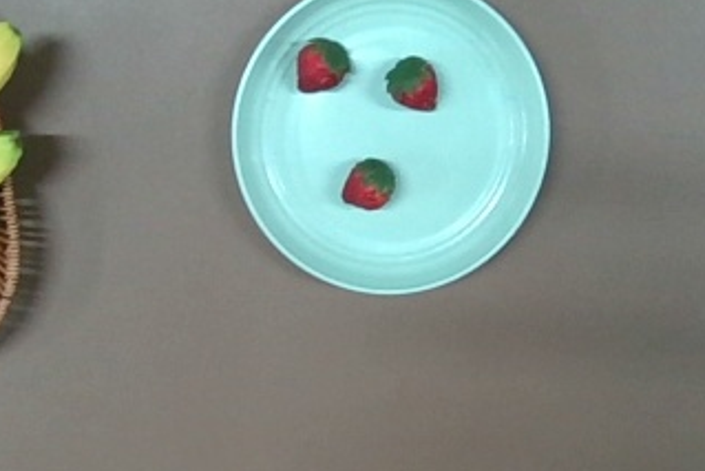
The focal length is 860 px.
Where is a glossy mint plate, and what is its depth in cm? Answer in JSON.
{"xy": [496, 208], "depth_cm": 56.1}
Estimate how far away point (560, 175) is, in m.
0.565
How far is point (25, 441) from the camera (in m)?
0.641
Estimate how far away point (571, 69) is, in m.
0.545
